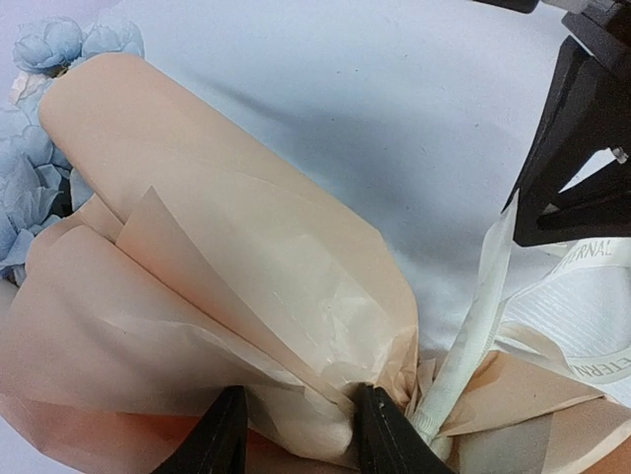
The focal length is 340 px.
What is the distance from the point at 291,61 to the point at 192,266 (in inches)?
7.51

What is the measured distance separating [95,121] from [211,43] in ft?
0.641

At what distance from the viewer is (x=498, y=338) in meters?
0.135

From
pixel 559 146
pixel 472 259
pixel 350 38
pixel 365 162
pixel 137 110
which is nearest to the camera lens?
pixel 559 146

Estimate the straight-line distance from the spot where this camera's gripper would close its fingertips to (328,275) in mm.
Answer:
40

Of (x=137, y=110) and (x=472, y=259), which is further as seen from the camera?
(x=472, y=259)

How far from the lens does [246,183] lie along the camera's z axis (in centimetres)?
10.5

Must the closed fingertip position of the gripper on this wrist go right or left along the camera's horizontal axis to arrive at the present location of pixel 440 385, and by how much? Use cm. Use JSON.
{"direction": "right", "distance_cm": 4.2}

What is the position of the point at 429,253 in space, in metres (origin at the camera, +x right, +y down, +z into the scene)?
(0.060, 0.011, 0.158)

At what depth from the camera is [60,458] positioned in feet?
0.240

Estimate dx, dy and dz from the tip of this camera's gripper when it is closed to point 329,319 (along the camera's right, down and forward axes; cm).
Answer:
(0.6, -2.6, 0.1)

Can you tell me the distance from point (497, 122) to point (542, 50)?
0.122 metres

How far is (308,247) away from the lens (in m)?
0.102

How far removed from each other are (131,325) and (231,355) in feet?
0.099

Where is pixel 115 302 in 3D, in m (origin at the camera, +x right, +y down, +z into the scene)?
(-0.056, 0.021, 0.087)

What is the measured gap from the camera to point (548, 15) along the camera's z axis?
0.236 meters

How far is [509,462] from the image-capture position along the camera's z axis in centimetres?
7.0

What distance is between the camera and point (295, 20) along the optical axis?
9.89 inches

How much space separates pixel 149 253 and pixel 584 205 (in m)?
0.140

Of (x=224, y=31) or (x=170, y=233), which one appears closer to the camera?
(x=170, y=233)

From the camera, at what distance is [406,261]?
15.8cm

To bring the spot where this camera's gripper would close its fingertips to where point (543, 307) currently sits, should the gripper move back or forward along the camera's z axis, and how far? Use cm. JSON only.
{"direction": "forward", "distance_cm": 4.4}

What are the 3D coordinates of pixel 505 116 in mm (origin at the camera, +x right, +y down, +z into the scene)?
(131, -76, 187)

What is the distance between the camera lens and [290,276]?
9.6 centimetres

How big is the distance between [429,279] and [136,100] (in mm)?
148

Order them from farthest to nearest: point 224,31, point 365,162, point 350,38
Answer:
point 224,31 > point 350,38 > point 365,162

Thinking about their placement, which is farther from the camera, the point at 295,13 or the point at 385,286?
the point at 295,13
